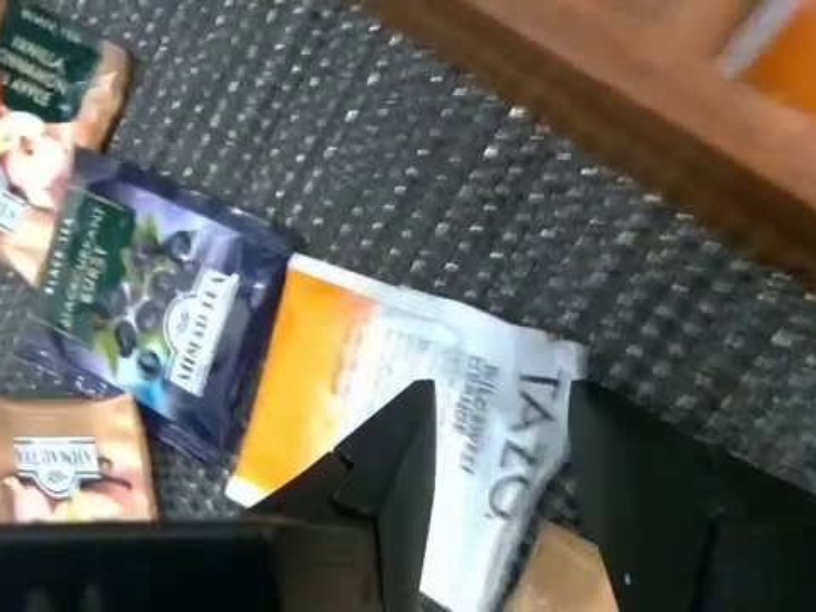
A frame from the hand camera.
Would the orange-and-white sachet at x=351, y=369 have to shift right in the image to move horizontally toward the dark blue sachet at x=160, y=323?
no
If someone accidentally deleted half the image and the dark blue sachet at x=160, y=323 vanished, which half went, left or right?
left
